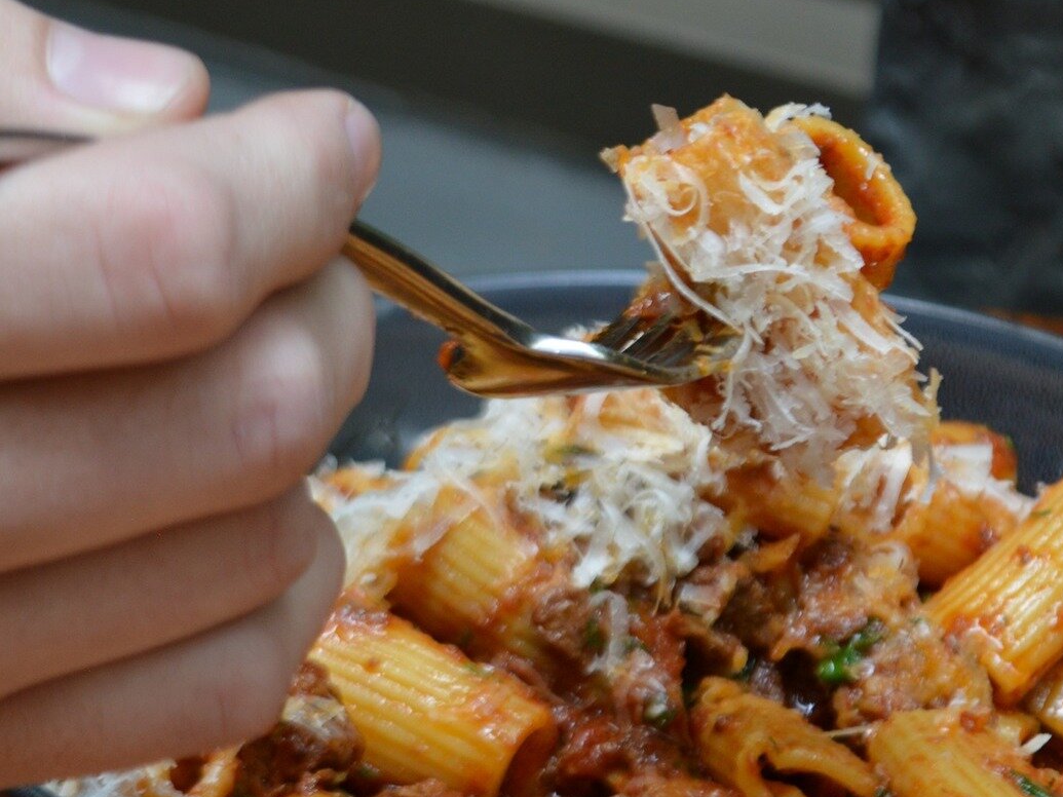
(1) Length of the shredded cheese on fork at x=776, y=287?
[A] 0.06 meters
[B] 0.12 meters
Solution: A
